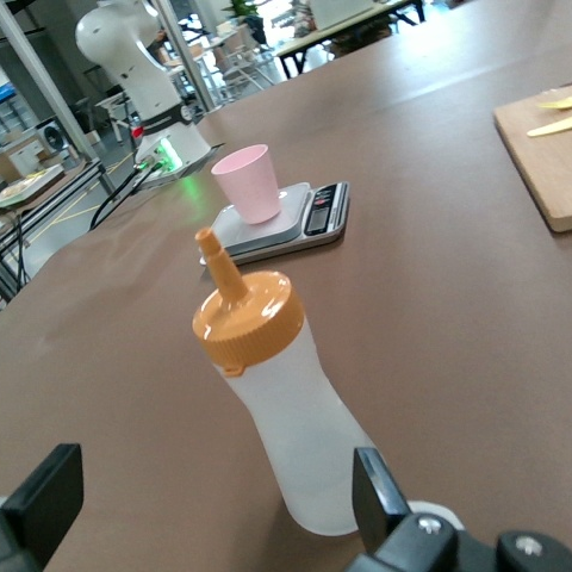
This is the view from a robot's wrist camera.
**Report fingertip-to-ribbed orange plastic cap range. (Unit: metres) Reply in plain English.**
Approximately 0.063 m.

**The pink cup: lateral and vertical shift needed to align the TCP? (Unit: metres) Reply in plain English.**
About 0.006 m to the right and 0.149 m up.

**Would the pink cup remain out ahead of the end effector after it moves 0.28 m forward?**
Yes.

